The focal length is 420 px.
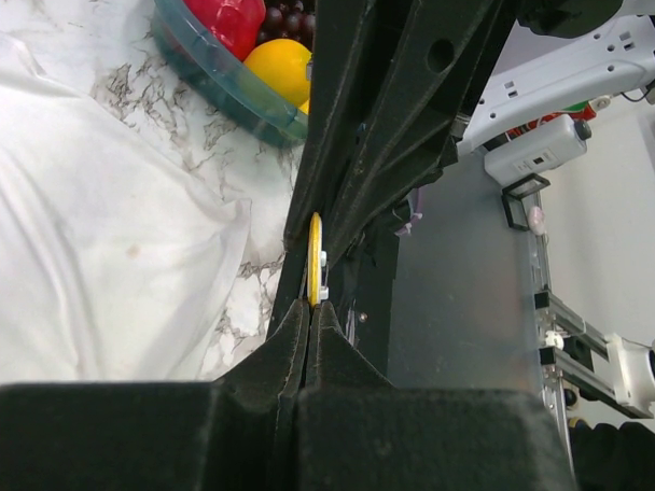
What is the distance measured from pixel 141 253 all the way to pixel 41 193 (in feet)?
0.266

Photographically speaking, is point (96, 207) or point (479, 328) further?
point (479, 328)

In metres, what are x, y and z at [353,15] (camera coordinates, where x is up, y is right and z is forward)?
(0.073, 0.008, 0.134)

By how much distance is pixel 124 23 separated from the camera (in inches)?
15.93

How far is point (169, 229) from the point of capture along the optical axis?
0.365 m

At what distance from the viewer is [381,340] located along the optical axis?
19.28 inches

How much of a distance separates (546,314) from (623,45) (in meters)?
0.532

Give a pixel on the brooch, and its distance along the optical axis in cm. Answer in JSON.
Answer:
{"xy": [315, 255], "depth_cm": 14.5}

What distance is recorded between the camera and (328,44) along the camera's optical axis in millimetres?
139

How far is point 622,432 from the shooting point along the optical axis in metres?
0.960

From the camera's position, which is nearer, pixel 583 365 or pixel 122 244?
pixel 122 244

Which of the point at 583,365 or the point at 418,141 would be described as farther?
the point at 583,365

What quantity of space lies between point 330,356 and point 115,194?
0.313m

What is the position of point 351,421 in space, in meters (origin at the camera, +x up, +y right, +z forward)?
(-0.014, 0.002, 0.032)

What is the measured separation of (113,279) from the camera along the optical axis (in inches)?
12.67

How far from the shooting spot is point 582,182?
2.337 m

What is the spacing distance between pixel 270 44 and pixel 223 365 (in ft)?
0.965

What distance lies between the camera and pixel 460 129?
0.607 ft
